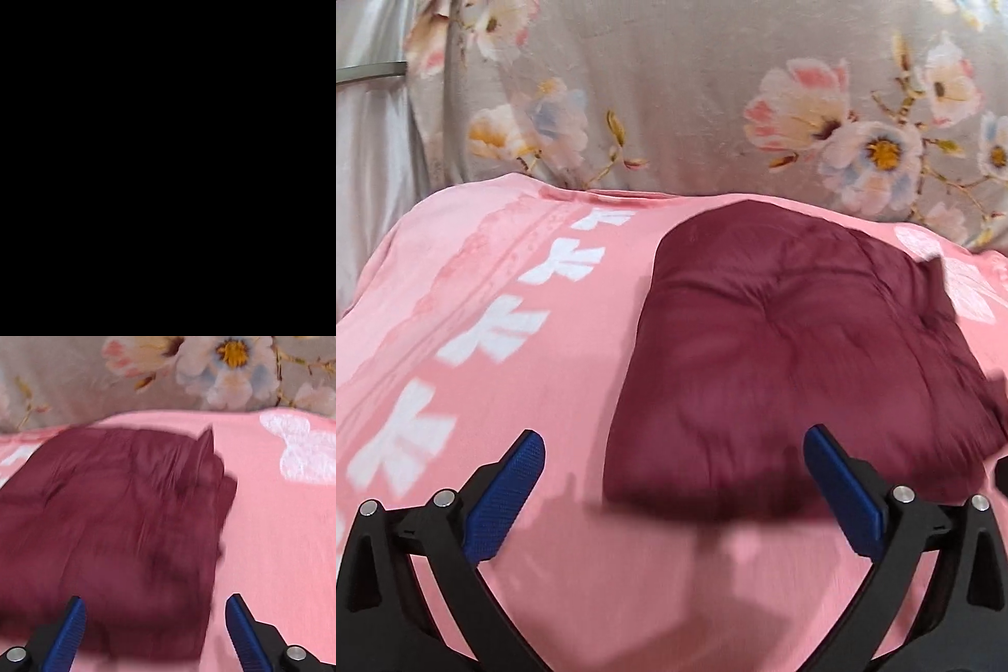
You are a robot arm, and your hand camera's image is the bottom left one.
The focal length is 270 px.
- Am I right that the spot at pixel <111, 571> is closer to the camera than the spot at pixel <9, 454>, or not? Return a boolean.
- true
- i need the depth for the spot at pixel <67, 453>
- around 283 millimeters
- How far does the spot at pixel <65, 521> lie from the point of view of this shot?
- around 175 millimeters
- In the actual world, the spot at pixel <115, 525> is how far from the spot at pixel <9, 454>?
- around 533 millimeters
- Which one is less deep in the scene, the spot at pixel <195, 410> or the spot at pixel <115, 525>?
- the spot at pixel <115, 525>
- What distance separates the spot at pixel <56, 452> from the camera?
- around 294 millimeters
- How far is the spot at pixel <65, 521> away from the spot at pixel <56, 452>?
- around 153 millimeters
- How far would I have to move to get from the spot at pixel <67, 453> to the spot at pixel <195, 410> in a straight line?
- around 374 millimeters
